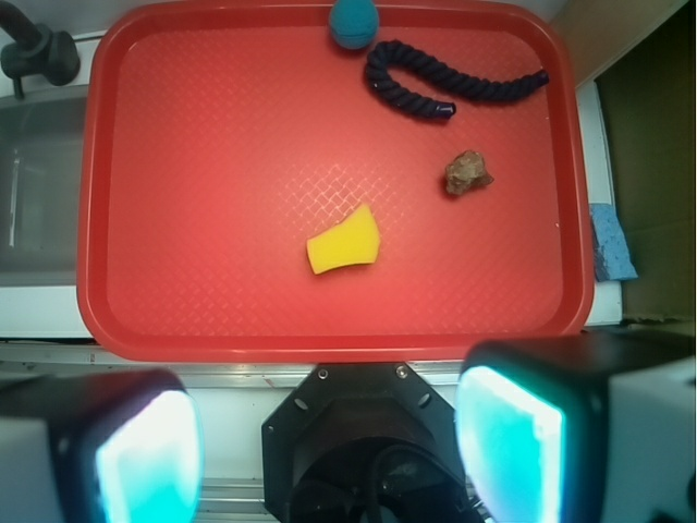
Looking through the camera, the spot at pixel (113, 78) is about 30.1 cm away.
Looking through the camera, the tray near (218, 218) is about 29.5 cm away.
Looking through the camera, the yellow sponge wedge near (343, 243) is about 26.8 cm away.
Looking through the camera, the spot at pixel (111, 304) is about 28.9 cm away.
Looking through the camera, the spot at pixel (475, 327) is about 29.2 cm away.
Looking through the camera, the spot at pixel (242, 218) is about 29.5 cm away.
